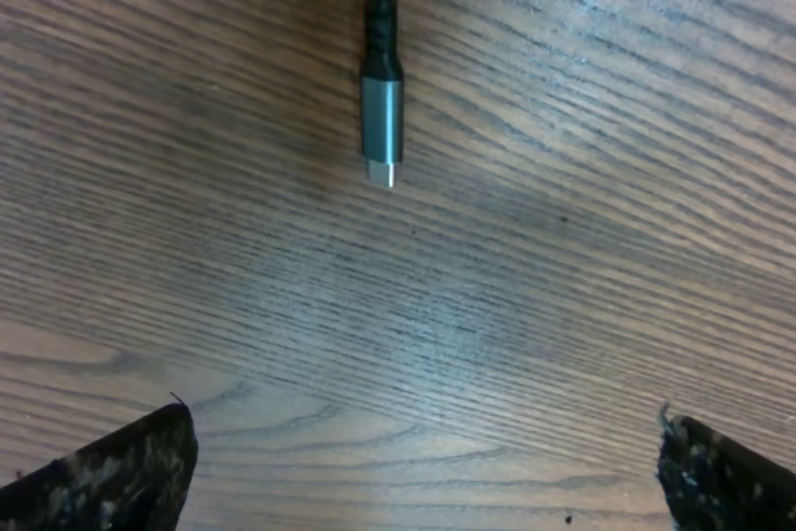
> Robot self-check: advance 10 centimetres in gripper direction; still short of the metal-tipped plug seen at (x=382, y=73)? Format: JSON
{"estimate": false}
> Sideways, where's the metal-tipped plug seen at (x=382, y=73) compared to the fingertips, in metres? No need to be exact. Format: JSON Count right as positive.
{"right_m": -0.01}
